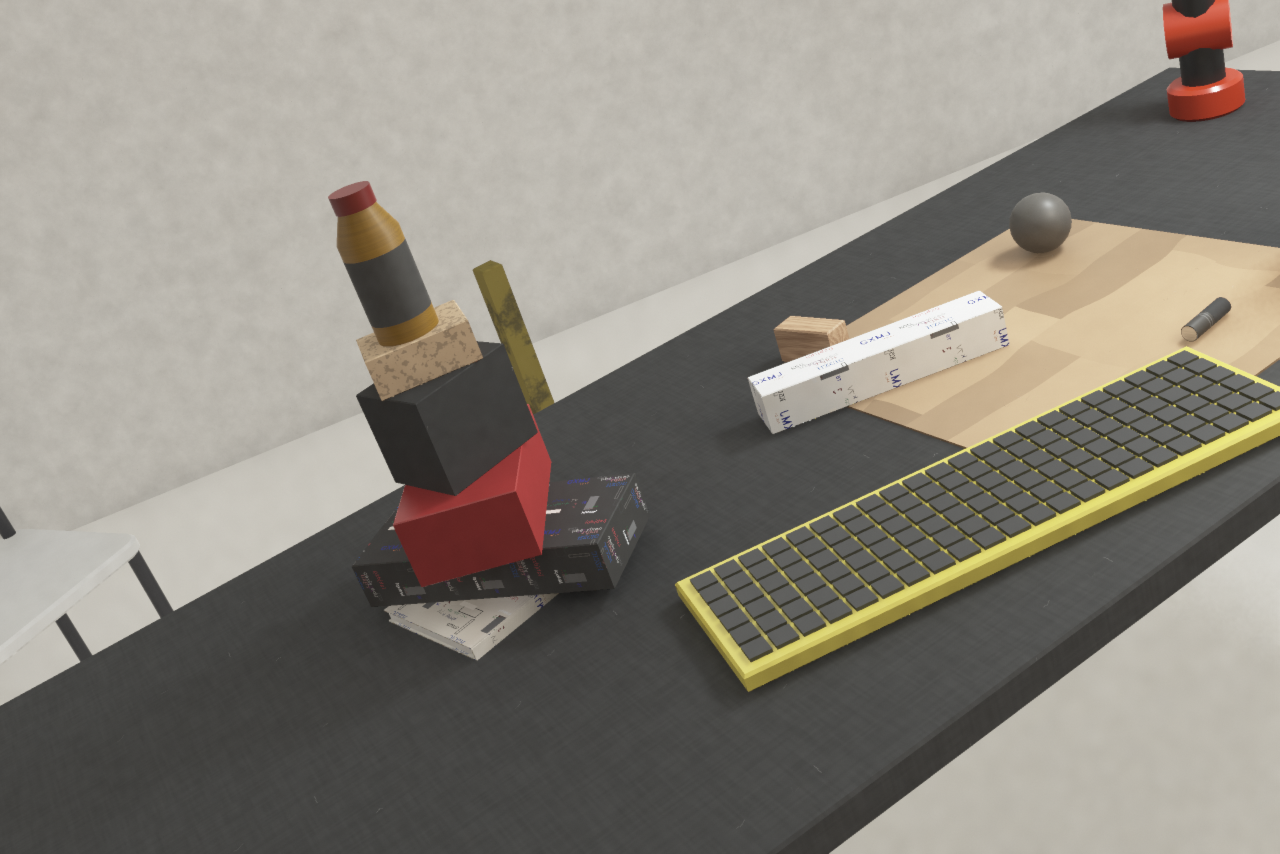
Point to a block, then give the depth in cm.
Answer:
[808, 336], 117.6 cm

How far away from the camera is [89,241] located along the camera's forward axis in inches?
140.48

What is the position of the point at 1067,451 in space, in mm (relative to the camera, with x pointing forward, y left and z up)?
(917, -299, -17)

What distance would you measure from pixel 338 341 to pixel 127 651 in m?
2.81

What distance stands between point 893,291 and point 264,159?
272.7cm

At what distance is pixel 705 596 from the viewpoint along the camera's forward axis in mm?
897

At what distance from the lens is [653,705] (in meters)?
0.84

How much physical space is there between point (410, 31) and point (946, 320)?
282.6 cm

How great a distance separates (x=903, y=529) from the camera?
89.6cm

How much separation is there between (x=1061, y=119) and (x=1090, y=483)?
12.057 ft

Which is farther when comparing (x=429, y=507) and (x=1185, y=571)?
(x=429, y=507)

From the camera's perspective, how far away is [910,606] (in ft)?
2.74

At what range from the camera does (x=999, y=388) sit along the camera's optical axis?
41.54 inches

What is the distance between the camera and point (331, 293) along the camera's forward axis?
3.80 metres

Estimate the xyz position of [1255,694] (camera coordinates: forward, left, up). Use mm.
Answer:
(1927, -904, -393)

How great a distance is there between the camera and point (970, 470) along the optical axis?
933 millimetres

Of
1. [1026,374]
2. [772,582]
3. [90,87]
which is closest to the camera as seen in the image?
[772,582]

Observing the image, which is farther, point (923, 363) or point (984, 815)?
point (984, 815)
